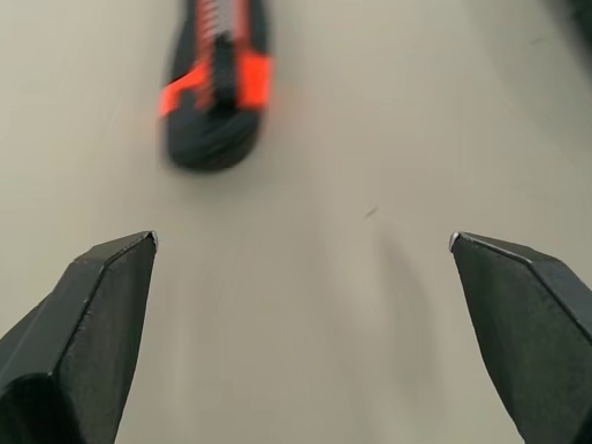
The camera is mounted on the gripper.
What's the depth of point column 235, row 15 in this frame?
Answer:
Estimated at 170 mm.
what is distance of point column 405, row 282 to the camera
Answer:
Close to 155 mm.
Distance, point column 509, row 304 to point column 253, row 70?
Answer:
Around 118 mm.
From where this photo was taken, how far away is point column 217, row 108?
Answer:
Somewhere near 156 mm.
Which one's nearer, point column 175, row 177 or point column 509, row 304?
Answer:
Point column 509, row 304 is the nearer one.
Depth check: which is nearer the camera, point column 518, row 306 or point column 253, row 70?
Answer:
It's point column 518, row 306.
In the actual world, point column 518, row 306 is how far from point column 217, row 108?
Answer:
Around 114 mm, point to point.
